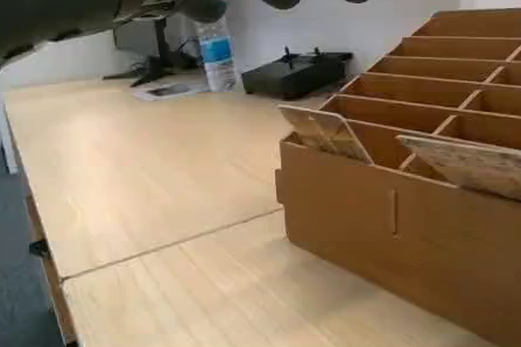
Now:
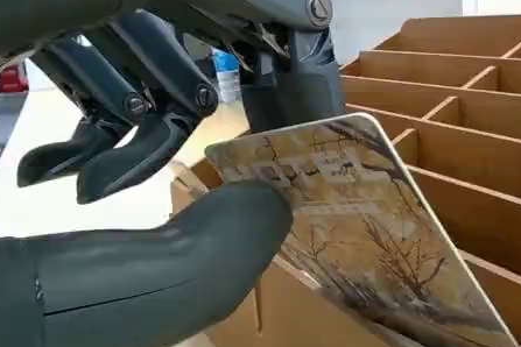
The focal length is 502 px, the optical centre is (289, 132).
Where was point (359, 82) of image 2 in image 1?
[413, 59]
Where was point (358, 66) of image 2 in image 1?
[401, 49]
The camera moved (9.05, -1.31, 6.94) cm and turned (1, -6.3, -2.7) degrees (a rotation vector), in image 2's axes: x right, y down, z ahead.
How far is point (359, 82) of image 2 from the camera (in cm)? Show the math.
Match in image 1: (413, 59)
Lens distortion: small
Corrected for the turn = (413, 59) rotated by (-1, 6.3, 2.7) degrees = (476, 73)
Parallax in x = 476 − 359 = 117 px
Pixels from centre = 476 − 289 = 187 px
Depth = (focal length × move right − pixels from centre × move ahead) ÷ parallax = (502 × 9.05 − 187 × 6.94) ÷ 117 = (4543.1 − 1297.78) ÷ 117 = 3245.32 ÷ 117 = 27.7 cm
